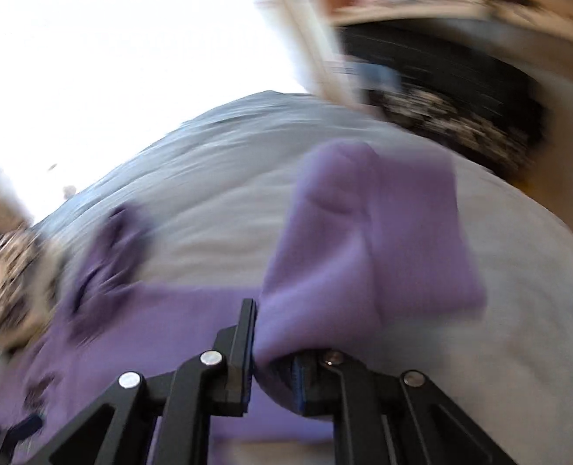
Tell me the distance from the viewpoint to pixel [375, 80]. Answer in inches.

34.9 inches

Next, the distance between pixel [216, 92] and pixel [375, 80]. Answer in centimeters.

69.5 centimeters

